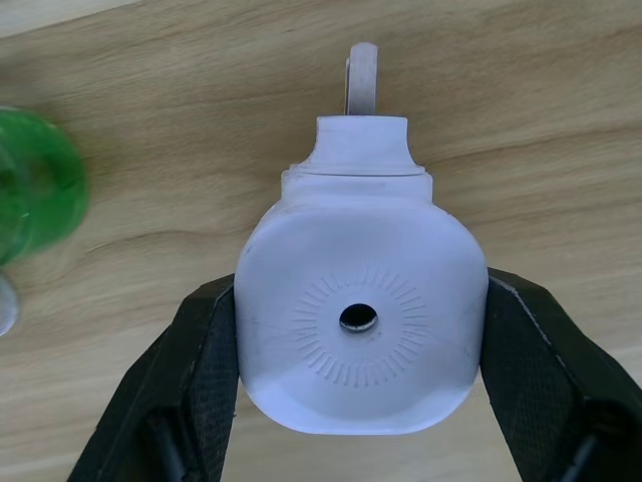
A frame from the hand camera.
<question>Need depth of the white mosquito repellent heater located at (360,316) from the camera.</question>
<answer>3.5 inches</answer>
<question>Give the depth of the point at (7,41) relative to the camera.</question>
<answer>4.2 inches</answer>
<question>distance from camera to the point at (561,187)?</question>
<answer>4.8 inches</answer>
